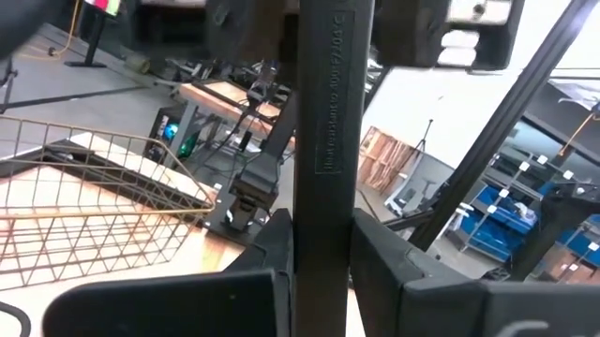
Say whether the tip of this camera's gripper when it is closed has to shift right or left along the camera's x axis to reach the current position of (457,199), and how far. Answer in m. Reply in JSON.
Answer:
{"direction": "right", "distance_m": 0.303}

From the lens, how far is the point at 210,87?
6.636 feet

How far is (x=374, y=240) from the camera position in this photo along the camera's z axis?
0.264ft

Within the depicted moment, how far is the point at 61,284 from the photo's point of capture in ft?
1.190

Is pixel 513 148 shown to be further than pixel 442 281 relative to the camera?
Yes

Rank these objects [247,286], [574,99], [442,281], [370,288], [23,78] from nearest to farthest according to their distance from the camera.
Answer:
1. [247,286]
2. [442,281]
3. [370,288]
4. [23,78]
5. [574,99]

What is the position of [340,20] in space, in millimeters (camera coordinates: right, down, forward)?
(10, -40, 79)

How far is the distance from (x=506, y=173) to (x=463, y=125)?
3.037 ft

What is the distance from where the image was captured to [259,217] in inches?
25.18

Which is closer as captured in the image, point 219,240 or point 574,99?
point 219,240

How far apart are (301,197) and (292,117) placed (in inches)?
18.98

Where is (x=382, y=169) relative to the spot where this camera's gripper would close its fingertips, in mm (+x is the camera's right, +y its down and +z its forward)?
(1430, -48, 5286)

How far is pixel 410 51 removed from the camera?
0.423 feet

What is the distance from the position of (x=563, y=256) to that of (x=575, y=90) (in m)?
2.302

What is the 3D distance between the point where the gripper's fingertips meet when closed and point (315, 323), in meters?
0.033

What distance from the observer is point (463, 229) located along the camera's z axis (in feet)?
14.172

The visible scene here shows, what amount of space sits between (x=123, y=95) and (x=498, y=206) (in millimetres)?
5087

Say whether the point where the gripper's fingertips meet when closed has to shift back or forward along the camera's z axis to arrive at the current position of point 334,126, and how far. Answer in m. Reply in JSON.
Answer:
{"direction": "back", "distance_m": 0.023}

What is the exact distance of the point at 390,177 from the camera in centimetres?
534.8

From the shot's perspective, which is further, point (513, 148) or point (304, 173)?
point (513, 148)

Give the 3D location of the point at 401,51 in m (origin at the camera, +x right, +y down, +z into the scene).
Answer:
(0.043, -0.051, 0.130)

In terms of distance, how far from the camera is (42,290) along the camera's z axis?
0.345m

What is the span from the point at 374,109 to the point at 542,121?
7.970 feet

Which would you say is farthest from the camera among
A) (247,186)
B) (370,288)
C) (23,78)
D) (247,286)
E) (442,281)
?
(23,78)

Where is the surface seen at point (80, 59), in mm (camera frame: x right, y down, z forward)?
(-2882, -1459, 3895)

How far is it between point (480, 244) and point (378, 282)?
4.994m

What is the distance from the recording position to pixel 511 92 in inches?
22.36
